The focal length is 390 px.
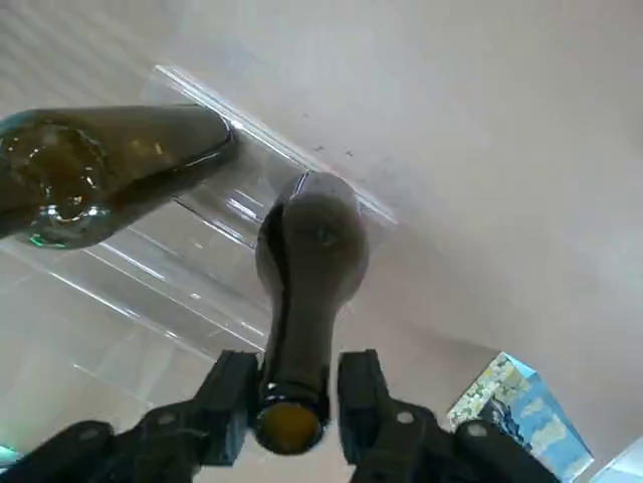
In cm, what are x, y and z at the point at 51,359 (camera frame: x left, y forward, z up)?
(36.0, 50.7, -15.0)

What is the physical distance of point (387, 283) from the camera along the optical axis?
1.527ft

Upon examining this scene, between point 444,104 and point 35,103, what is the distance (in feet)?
1.41

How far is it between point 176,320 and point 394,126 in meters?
0.35

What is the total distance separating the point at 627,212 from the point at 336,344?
37.0 centimetres

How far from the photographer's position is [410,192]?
1.413ft

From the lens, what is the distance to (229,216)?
44.2 centimetres

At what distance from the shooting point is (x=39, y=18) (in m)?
0.38

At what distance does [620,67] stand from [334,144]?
29.7 cm

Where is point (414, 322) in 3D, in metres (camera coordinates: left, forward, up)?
(-0.111, 0.481, -0.095)

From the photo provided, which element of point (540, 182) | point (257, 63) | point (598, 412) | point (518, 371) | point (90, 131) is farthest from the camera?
point (598, 412)

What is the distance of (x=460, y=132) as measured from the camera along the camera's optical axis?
1.343ft

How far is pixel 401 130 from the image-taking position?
410 mm

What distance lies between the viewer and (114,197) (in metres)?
0.19

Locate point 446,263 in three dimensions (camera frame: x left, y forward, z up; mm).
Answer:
(-143, 456, -20)

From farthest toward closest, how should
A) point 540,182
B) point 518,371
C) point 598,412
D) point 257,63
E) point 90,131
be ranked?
1. point 598,412
2. point 518,371
3. point 540,182
4. point 257,63
5. point 90,131

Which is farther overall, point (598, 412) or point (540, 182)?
point (598, 412)

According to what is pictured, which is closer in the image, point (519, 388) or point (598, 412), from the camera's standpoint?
point (519, 388)

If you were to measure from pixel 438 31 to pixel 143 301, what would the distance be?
1.470ft

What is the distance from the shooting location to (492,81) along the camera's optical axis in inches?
15.48

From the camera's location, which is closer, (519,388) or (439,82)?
(439,82)

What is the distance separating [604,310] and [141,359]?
0.59 m

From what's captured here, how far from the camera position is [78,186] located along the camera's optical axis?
0.18 meters
